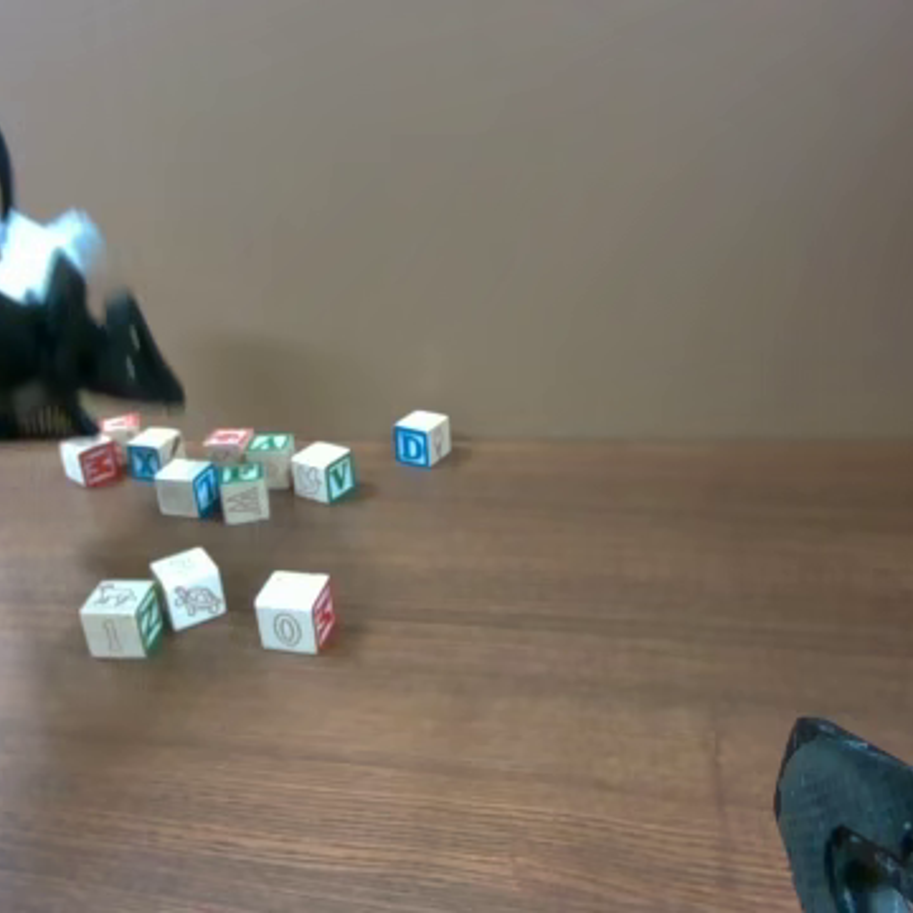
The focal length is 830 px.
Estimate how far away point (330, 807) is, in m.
0.325
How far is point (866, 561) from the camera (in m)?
0.446
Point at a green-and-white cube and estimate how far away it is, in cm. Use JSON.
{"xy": [325, 467], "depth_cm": 54.9}
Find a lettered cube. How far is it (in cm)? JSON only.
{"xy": [123, 617], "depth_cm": 41.1}
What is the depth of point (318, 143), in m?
0.563
